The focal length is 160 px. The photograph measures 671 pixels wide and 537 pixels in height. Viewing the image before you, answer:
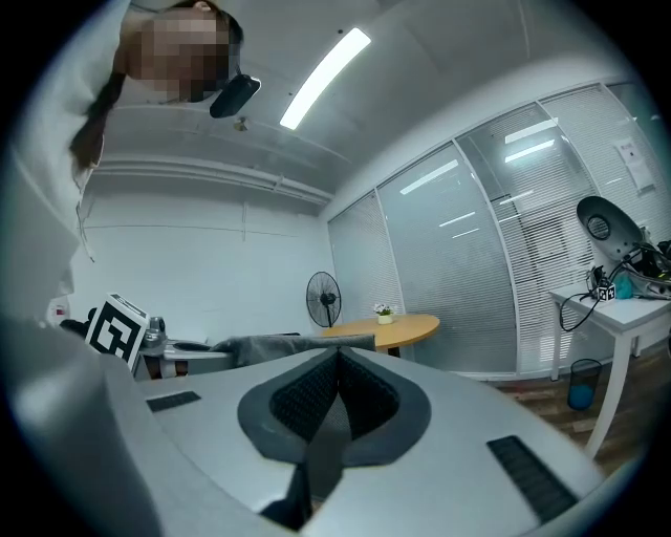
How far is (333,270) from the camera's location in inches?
103.56

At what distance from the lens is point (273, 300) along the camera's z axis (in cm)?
206.5

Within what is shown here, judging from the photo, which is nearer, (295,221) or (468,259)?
(468,259)

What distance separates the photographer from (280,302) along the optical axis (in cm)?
211.9

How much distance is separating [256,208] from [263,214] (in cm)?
15.6

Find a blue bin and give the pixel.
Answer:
[582,383]

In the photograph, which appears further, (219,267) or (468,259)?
(219,267)

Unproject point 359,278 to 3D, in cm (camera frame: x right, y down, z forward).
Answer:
(28.4, 12.6, 219.5)

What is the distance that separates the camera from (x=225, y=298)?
1717mm

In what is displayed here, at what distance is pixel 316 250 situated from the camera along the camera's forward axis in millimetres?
2662

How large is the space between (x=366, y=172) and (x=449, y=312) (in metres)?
2.073

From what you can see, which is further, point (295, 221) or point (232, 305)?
point (295, 221)

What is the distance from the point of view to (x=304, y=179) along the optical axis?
8.801ft

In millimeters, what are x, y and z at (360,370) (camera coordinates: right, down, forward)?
(12, 59, 83)

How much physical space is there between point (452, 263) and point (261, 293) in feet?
7.408

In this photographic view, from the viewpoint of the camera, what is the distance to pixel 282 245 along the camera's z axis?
2.341m

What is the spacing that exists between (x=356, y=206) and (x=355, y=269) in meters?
0.926

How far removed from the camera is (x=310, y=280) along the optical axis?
2.187 metres
